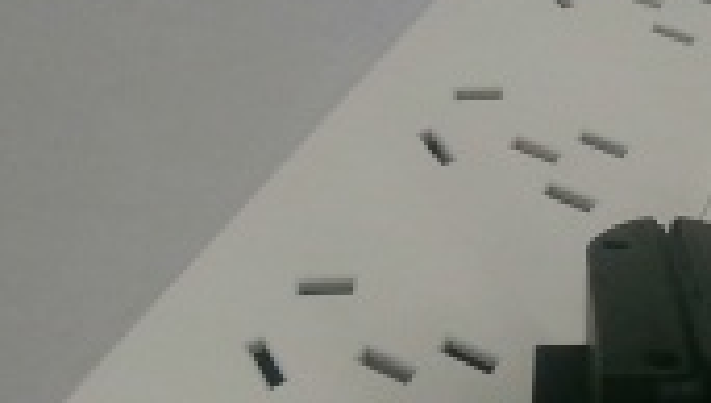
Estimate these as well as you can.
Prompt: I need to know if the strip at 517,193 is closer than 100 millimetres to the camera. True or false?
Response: false

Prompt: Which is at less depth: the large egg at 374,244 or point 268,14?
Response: no large egg in view

